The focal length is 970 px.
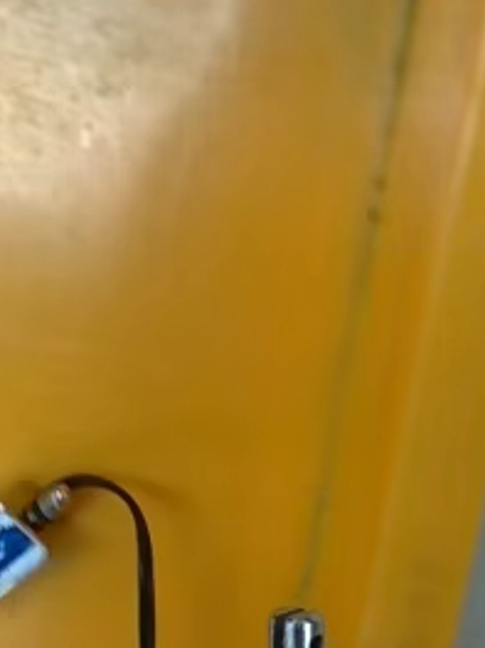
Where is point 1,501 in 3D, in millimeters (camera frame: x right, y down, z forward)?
(-55, 41, 220)

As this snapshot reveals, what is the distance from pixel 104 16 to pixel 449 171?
9.3cm

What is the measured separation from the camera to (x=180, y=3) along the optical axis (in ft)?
0.67

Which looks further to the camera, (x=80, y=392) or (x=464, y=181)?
(x=80, y=392)

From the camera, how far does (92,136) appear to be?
0.21 m

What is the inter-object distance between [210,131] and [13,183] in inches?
1.68

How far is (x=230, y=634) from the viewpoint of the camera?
0.728ft

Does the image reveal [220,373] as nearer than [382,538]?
No

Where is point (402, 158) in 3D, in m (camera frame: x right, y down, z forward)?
(0.033, -0.034, 0.205)

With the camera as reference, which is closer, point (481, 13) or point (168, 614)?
point (481, 13)

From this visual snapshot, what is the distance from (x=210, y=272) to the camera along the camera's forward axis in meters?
0.21

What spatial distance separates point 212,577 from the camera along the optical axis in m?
0.22

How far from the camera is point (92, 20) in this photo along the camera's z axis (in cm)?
20.6

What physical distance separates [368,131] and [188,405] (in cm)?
7.0

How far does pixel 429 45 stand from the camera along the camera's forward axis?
0.20m

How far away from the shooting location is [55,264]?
8.37 inches

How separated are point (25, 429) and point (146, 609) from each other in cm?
4.9

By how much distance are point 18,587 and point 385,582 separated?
107 millimetres

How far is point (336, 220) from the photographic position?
0.684 ft

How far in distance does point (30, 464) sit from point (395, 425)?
0.329ft

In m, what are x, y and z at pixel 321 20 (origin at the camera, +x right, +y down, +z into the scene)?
(0.016, -0.060, 0.203)
